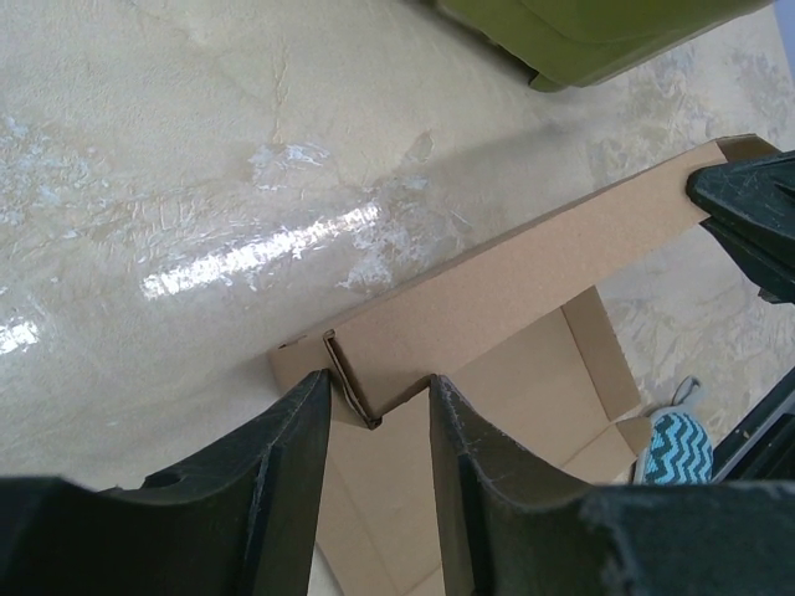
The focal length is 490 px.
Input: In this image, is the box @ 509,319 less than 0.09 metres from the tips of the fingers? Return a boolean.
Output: true
